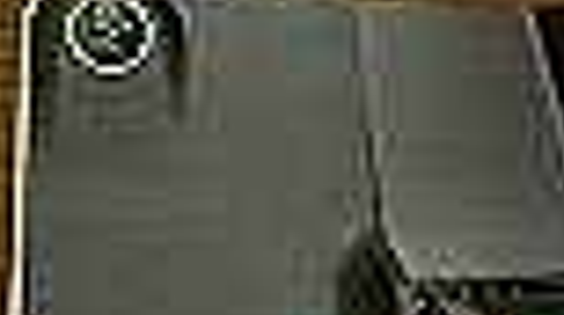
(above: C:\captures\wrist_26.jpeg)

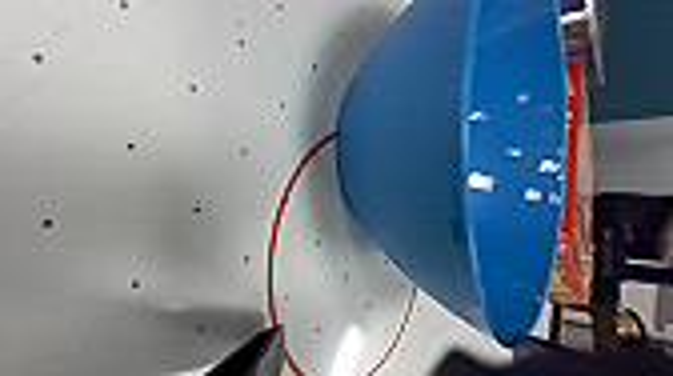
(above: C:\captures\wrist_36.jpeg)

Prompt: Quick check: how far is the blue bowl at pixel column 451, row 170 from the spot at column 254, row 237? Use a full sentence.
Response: The distance separating the blue bowl at pixel column 451, row 170 and the spot at column 254, row 237 is roughly 0.070 m.

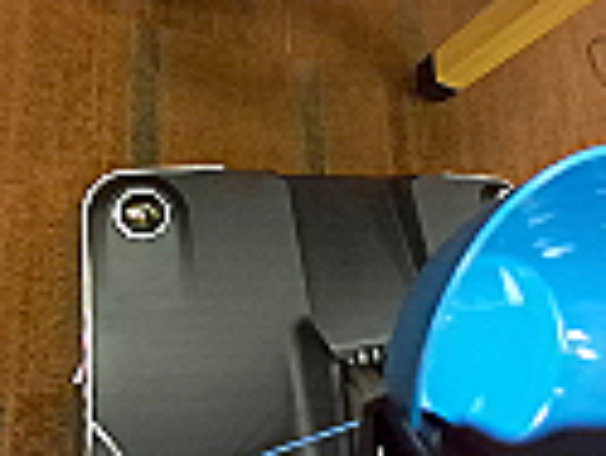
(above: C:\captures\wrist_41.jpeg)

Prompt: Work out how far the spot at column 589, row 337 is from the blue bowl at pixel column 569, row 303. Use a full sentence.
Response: The distance from the spot at column 589, row 337 to the blue bowl at pixel column 569, row 303 is 0.017 m.

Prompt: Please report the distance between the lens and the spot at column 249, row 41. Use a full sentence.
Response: The range from the camera to the spot at column 249, row 41 is 0.872 m.

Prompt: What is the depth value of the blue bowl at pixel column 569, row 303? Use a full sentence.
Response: The depth at the blue bowl at pixel column 569, row 303 is 0.188 m.

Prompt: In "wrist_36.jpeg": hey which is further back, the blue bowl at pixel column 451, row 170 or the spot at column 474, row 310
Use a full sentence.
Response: Checking the blue bowl at pixel column 451, row 170 against the spot at column 474, row 310, the farther from the camera turns out to be the spot at column 474, row 310.

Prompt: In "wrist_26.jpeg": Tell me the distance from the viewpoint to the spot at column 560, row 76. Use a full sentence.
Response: The depth of the spot at column 560, row 76 is 0.534 m.

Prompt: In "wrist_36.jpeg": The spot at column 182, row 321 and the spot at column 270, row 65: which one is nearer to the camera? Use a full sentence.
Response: Comparing the spot at column 182, row 321 and the spot at column 270, row 65, the smaller distance from the camera belongs to the spot at column 182, row 321.

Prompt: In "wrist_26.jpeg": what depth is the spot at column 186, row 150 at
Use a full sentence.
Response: Measured from the camera, the spot at column 186, row 150 is 0.429 m away.

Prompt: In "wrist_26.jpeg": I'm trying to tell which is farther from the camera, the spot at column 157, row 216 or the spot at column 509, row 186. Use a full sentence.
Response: Of the pair the spot at column 157, row 216 and the spot at column 509, row 186, the one farther out is the spot at column 509, row 186.

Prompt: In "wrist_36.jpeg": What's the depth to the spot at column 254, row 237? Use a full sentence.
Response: The estimated depth of the spot at column 254, row 237 from the camera is 0.128 m.

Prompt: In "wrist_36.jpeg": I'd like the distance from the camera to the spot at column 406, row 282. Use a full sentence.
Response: The camera sees the spot at column 406, row 282 at a depth of 0.217 m.

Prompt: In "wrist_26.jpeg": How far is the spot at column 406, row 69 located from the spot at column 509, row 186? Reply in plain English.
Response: Straight-line distance, the spot at column 406, row 69 to the spot at column 509, row 186: 0.119 m.

